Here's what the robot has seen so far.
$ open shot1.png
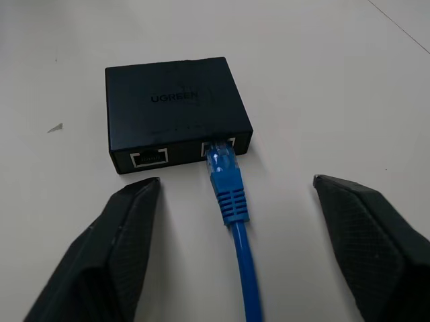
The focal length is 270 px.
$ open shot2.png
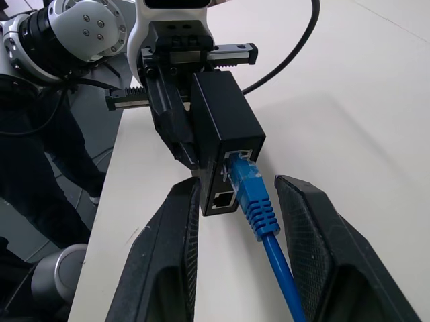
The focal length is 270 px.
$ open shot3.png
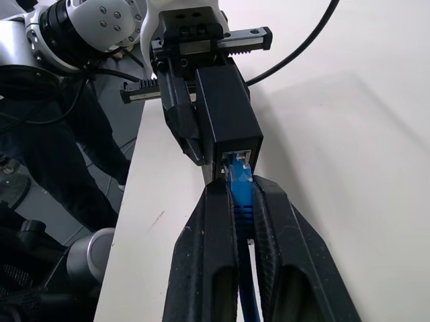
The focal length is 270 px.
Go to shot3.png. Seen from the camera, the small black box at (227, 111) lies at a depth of 0.11 m.
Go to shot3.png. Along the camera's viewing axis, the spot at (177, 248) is 0.07 m out.
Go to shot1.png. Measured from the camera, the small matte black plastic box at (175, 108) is 0.11 m away.
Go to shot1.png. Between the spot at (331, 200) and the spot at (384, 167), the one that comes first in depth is the spot at (331, 200).
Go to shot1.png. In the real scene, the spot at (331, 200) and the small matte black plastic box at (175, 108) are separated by 0.07 m, point to point.
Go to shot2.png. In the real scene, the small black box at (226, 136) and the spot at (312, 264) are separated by 0.06 m, point to point.
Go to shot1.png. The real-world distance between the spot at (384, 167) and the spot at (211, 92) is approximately 0.09 m.
